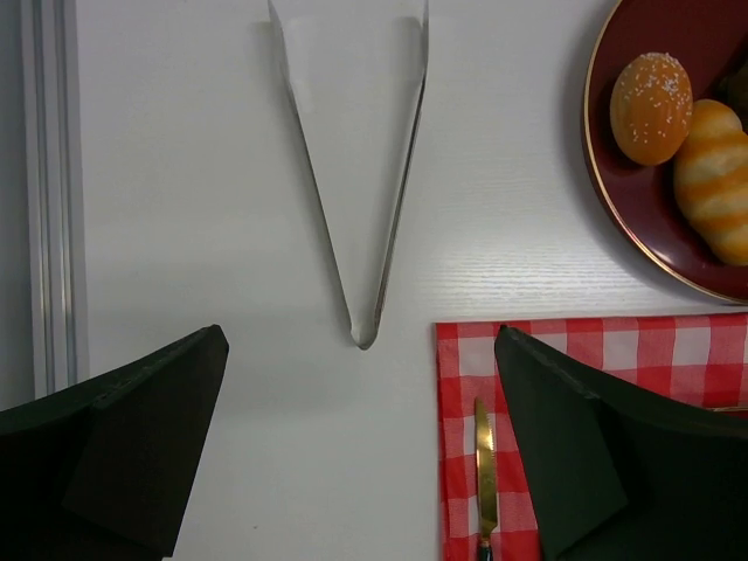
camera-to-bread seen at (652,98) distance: 327mm
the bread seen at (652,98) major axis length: 81mm
